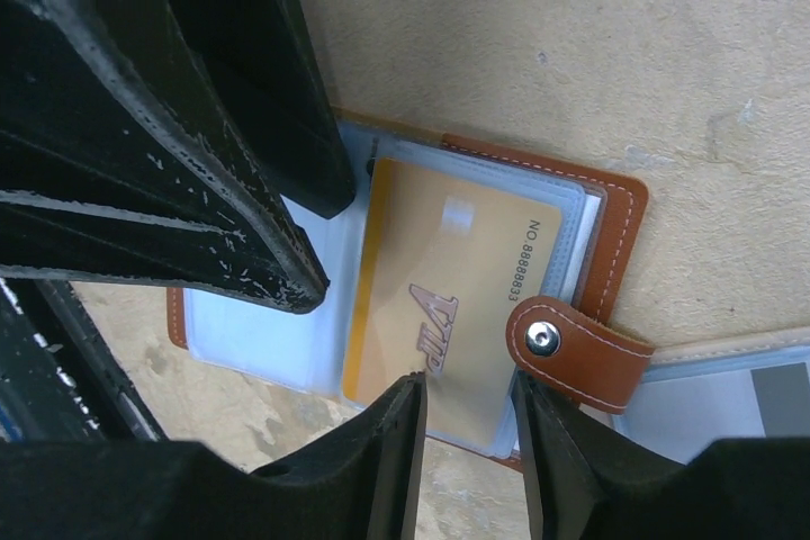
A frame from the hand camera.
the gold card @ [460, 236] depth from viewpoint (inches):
5.5
